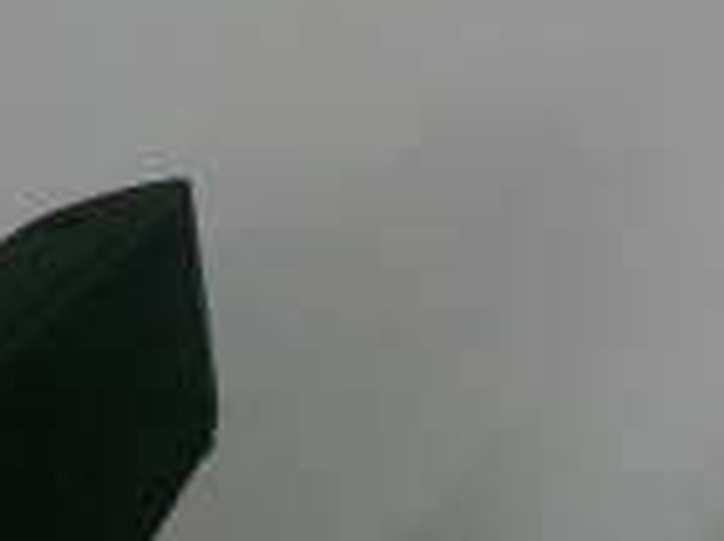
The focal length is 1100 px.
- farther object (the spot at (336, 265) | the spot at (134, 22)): The spot at (134, 22).
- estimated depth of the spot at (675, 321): 14.9 cm.
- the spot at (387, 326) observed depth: 15.0 cm.
